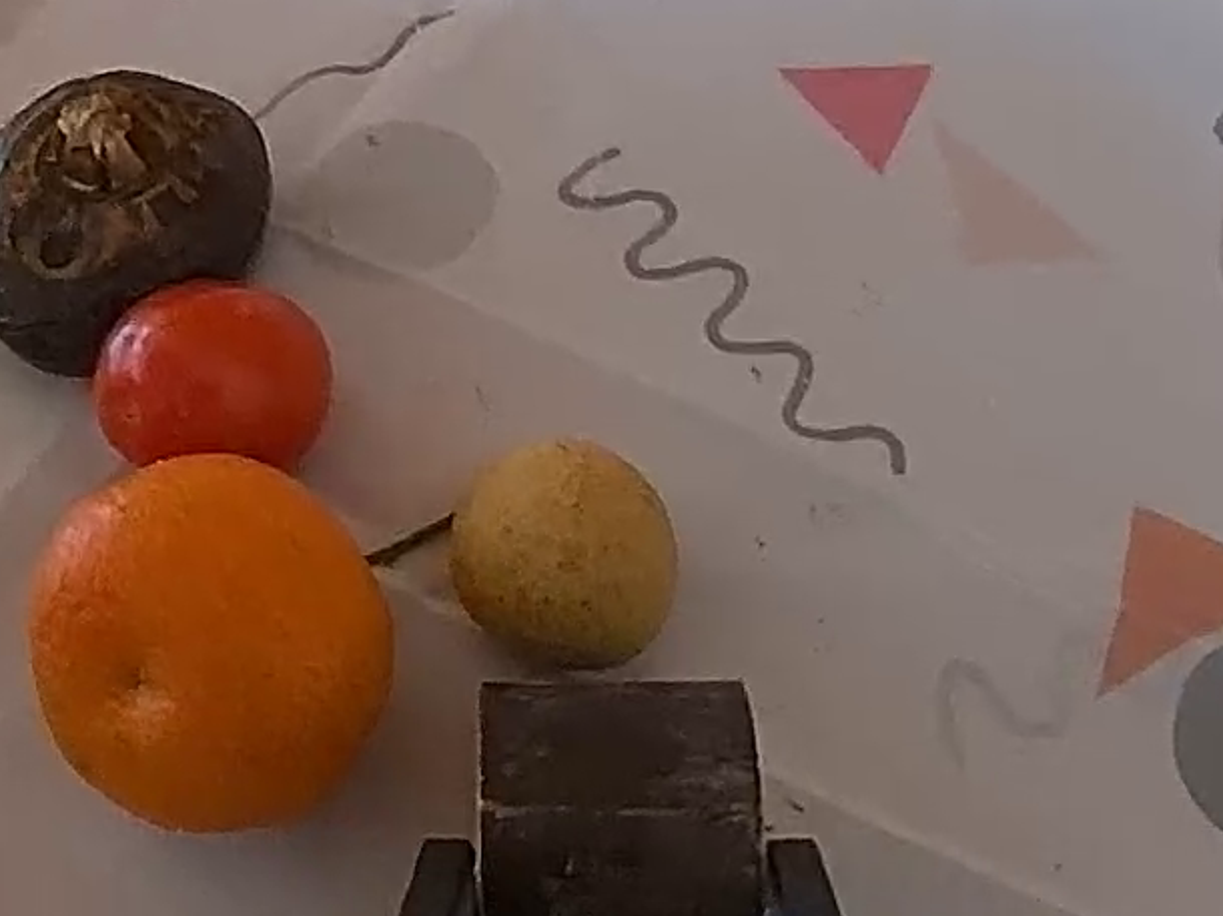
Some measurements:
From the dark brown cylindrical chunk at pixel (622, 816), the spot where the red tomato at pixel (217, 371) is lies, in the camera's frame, 49 millimeters to the left, 46 millimeters up and 34 millimeters forward.
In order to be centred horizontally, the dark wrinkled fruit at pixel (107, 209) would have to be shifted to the right.
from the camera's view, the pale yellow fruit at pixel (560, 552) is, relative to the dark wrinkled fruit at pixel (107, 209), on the right.
